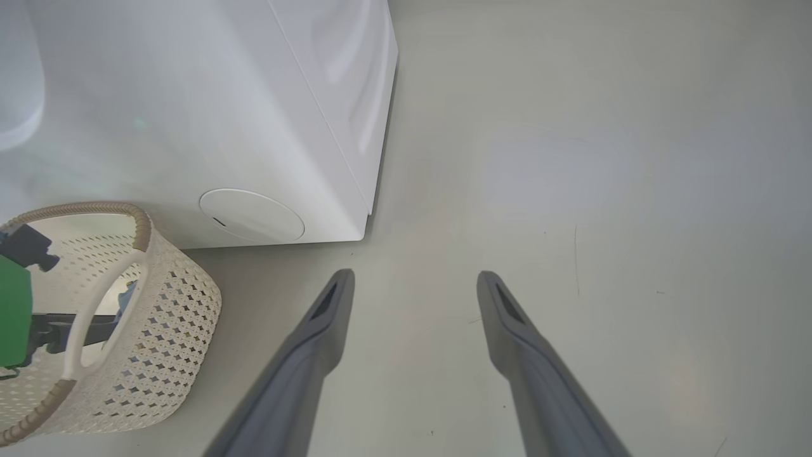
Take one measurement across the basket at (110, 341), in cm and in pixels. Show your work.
Real span ~ 21.6 cm
Endpoints: (110, 202), (110, 431)
Span in the image = 431 - 202 = 229 px
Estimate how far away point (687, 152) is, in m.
0.35
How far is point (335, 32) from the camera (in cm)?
29.8
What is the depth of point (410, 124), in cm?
48.5
